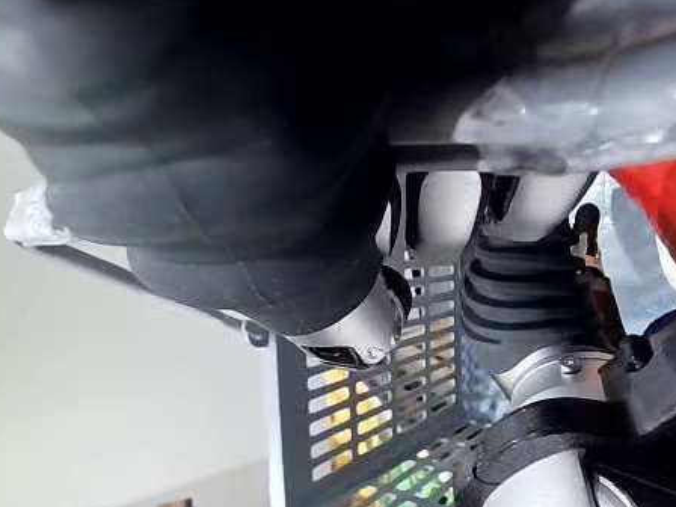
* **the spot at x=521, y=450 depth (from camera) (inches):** 4.9
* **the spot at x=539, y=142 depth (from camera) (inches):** 2.7
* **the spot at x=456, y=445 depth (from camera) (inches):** 14.1
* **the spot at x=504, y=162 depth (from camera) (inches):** 2.9
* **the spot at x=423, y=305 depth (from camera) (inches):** 14.7
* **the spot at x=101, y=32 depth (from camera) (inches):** 1.7
